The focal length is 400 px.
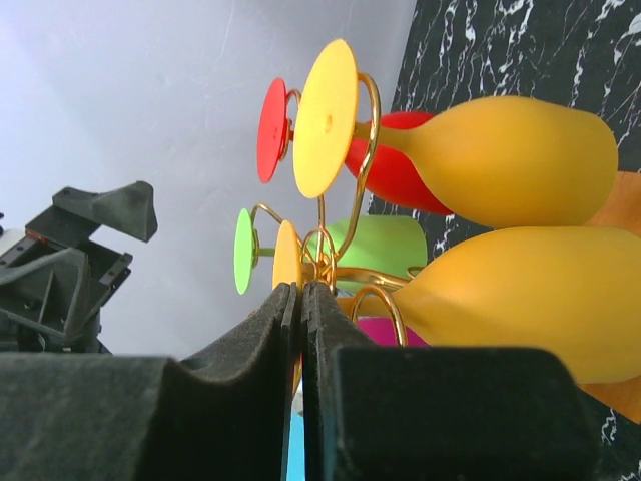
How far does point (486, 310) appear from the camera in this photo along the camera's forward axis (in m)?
0.170

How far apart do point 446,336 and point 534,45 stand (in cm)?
46.6

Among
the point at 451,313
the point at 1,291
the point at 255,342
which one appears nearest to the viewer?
the point at 255,342

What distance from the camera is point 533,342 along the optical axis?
16.8 cm

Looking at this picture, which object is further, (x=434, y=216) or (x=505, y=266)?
(x=434, y=216)

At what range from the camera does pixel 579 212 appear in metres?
0.222

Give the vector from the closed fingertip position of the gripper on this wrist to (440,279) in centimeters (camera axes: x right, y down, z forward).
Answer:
(6.4, 0.0, 3.6)

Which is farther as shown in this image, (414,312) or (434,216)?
(434,216)

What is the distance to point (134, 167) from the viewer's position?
2.254 feet

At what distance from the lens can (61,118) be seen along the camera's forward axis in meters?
0.624

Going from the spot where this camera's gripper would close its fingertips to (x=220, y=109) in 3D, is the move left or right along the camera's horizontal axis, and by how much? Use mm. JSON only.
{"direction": "left", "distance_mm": 171}

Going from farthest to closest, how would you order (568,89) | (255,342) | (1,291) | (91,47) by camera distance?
(91,47), (568,89), (1,291), (255,342)

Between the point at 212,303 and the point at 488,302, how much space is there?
2.411ft

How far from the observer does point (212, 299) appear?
83.0cm

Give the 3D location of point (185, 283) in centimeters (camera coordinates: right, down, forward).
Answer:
(-27.4, 7.8, 79.6)

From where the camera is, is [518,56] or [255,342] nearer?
[255,342]

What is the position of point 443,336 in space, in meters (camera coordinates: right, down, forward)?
(0.056, 0.042, 0.182)

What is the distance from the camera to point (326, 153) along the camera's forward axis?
0.617ft

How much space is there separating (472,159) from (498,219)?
0.043 meters

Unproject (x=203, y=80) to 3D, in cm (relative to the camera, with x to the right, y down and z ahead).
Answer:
(-20.2, -28.1, 67.4)

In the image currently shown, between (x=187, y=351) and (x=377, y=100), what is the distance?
81.4 cm

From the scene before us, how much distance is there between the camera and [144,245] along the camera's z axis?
2.429 feet

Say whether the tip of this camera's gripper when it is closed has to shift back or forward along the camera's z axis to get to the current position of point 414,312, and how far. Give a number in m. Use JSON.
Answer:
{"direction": "forward", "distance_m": 0.037}

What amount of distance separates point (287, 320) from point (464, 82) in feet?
1.941

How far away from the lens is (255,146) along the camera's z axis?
74.5 cm

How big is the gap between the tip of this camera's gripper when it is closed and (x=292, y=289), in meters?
0.015

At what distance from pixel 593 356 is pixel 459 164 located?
10.8 cm
